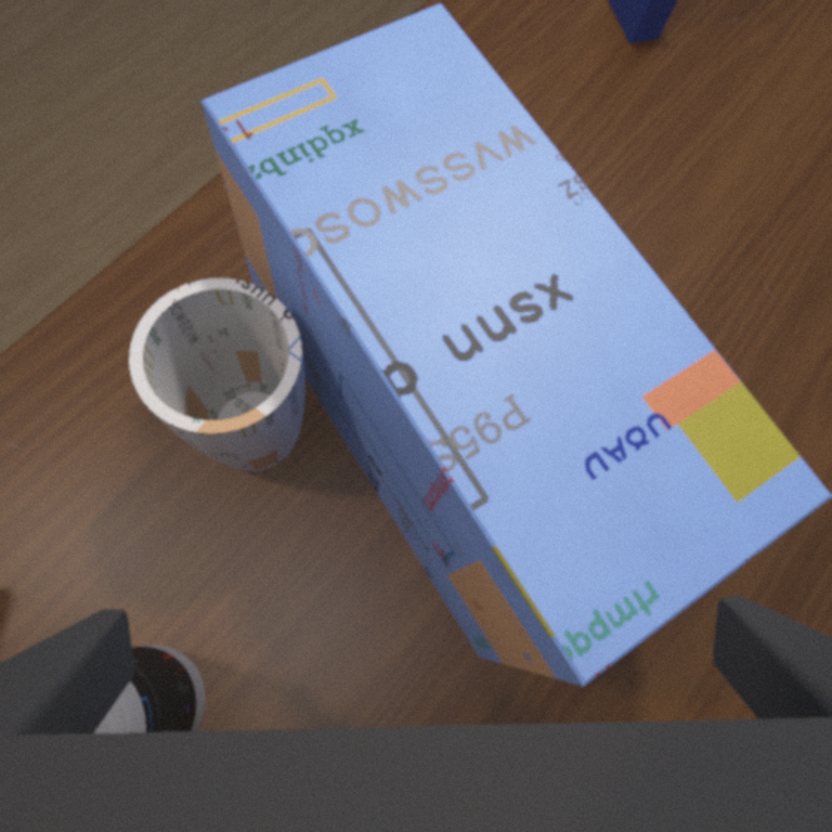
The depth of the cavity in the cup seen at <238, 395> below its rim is 80 millimetres.
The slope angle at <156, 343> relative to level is 89 degrees.
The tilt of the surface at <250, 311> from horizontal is 89 degrees.
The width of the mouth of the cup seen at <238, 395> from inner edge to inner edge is 44 millimetres.
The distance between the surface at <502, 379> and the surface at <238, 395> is 153 millimetres.
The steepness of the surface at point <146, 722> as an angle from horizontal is 90 degrees.
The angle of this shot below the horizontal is 72 degrees.
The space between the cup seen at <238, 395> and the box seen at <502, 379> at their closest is 4 millimetres.
